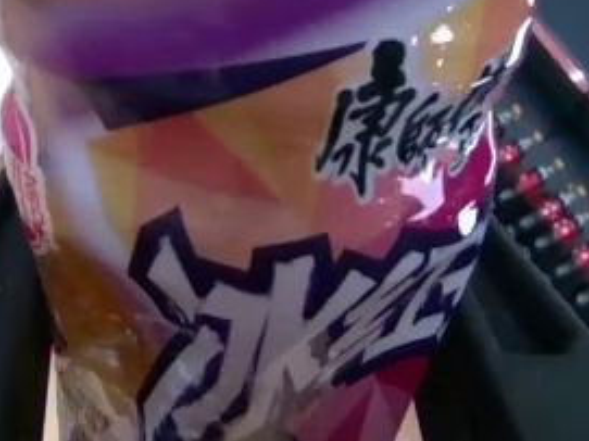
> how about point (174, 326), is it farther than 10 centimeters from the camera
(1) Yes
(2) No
(2) No
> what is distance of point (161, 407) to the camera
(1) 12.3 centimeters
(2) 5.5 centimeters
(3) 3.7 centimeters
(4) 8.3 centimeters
(4) 8.3 centimeters
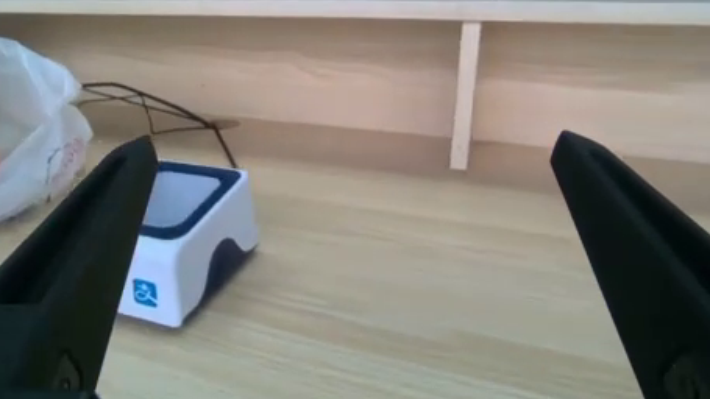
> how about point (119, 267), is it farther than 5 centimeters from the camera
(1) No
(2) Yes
(2) Yes
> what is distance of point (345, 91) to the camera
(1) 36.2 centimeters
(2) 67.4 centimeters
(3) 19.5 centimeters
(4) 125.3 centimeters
(2) 67.4 centimeters
